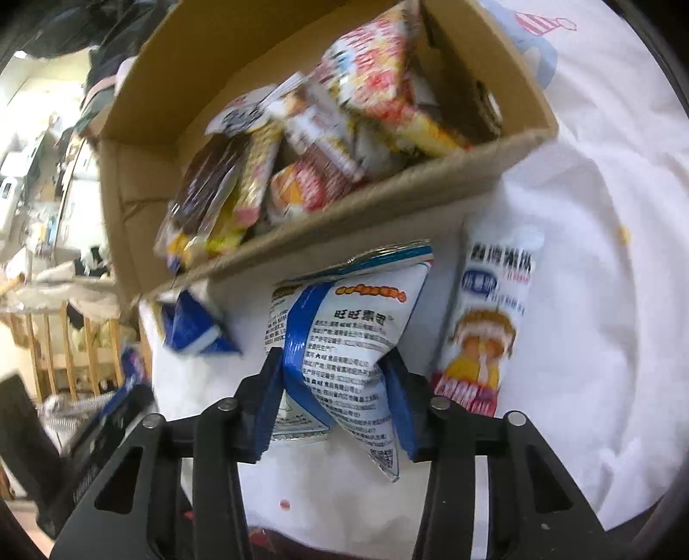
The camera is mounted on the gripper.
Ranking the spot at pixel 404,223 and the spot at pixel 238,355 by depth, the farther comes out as the spot at pixel 238,355.
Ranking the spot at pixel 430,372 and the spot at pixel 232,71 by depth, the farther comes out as the spot at pixel 232,71.
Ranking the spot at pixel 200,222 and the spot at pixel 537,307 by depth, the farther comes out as the spot at pixel 200,222.
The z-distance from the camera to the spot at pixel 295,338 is 10.9 cm.
